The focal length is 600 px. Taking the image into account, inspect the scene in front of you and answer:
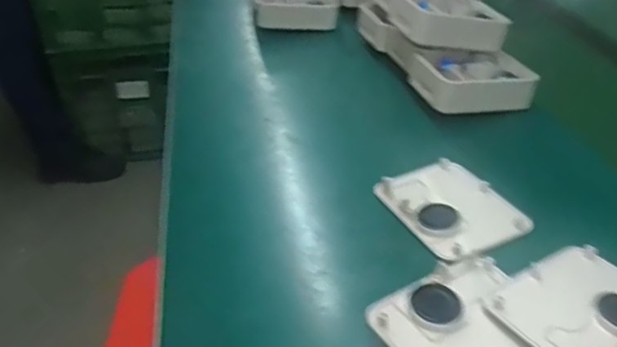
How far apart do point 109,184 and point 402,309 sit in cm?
183.5

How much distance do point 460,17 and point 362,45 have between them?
0.878 ft

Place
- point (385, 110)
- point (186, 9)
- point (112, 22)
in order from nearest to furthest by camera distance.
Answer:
1. point (385, 110)
2. point (186, 9)
3. point (112, 22)

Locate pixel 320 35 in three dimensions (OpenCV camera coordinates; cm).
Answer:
(2.0, -22.1, 96.5)

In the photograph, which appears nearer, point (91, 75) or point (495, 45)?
point (495, 45)

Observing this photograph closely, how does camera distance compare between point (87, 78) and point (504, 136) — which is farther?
point (87, 78)

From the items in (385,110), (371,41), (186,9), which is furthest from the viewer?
(186,9)

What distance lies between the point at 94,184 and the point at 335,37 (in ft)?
4.50

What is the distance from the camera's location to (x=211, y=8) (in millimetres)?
1103

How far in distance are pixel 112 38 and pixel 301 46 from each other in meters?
1.04

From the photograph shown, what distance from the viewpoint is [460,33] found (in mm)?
718

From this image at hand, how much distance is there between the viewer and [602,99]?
0.66 meters

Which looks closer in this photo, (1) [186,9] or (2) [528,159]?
(2) [528,159]

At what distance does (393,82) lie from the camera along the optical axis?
0.95m

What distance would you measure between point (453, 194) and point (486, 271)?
11.8cm

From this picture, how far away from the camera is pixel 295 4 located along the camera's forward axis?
0.95 metres

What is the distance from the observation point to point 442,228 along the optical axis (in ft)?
1.75

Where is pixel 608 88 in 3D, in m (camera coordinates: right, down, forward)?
(0.337, -0.095, 0.658)

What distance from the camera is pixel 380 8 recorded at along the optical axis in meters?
0.85

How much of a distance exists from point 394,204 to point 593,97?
292mm

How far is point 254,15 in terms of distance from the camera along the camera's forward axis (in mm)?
963

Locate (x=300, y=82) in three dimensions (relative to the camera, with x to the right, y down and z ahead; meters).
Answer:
(-0.013, -0.151, 1.003)

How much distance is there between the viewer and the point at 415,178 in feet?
1.97
